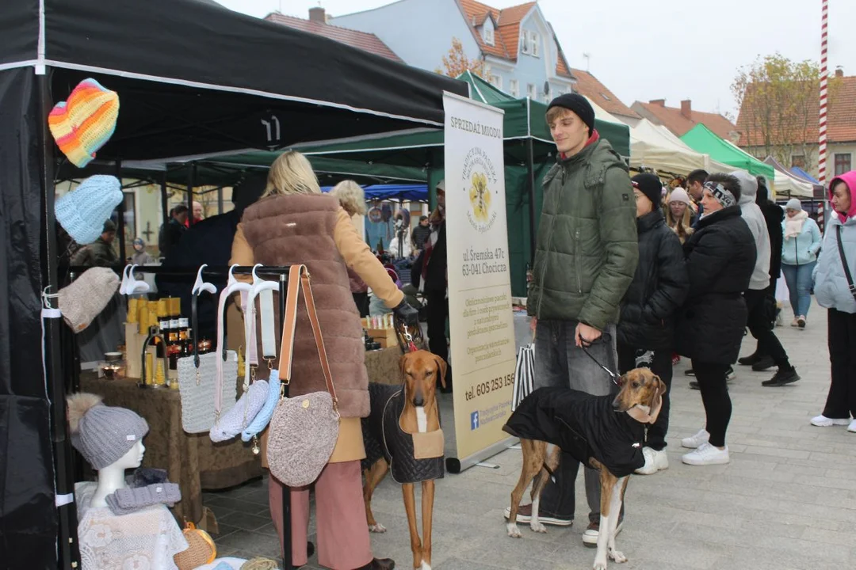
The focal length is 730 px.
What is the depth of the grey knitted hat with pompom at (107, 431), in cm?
265.0
